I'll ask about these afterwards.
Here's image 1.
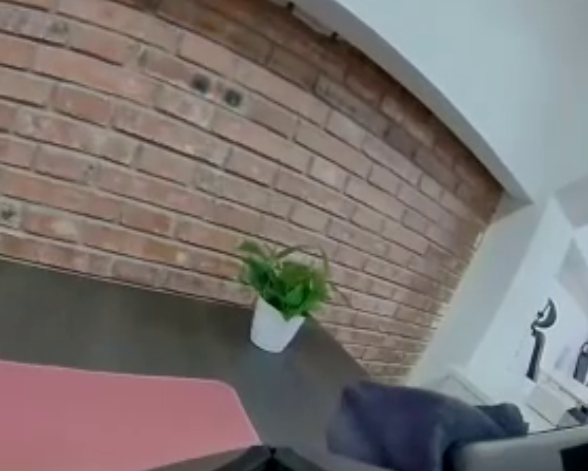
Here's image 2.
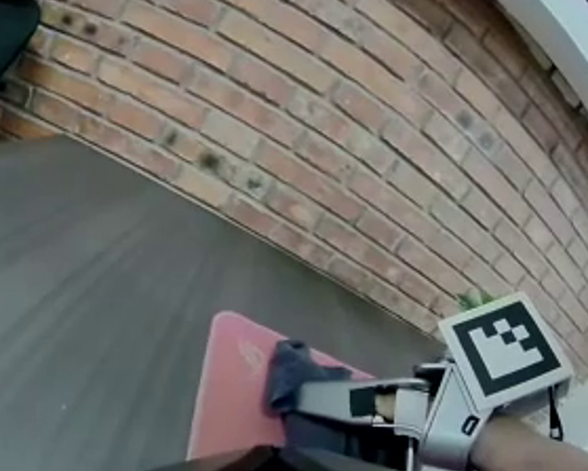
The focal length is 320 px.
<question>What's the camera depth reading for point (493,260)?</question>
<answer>roughly 0.731 meters</answer>
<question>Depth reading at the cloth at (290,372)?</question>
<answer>roughly 0.250 meters</answer>
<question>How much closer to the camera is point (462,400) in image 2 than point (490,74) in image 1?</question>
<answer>0.622 meters</answer>
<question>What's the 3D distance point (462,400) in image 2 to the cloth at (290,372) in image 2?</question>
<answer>roughly 0.141 meters</answer>
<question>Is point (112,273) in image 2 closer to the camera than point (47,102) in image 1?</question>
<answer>yep</answer>
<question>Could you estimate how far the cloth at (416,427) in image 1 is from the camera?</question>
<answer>roughly 0.150 meters</answer>
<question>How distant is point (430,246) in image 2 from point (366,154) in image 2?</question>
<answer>roughly 0.258 meters</answer>
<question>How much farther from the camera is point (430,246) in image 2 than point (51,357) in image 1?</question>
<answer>0.382 meters</answer>
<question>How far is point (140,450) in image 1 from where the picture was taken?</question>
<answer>roughly 0.259 meters</answer>
